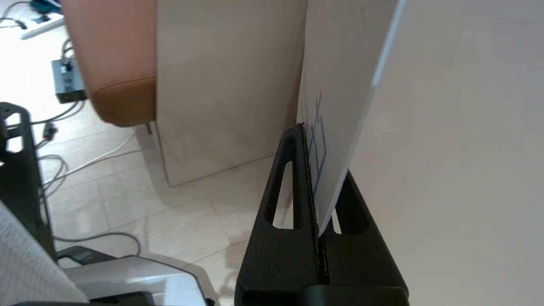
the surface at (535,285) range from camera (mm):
406
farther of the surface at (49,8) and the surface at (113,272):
surface at (49,8)
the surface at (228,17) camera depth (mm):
691
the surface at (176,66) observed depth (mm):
719
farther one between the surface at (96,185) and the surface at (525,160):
surface at (96,185)
